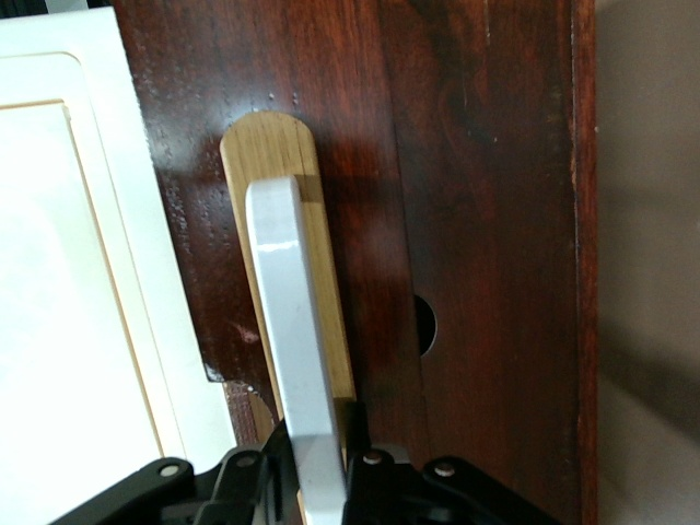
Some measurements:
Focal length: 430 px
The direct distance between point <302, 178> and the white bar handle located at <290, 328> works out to 4.5 centimeters.
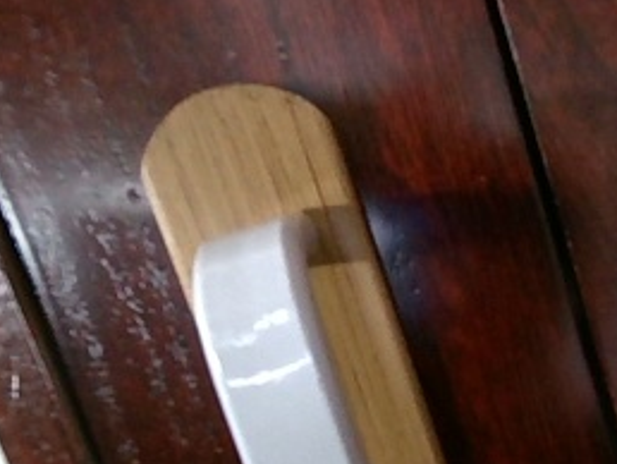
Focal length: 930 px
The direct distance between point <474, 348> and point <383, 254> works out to 2.0 centimeters.
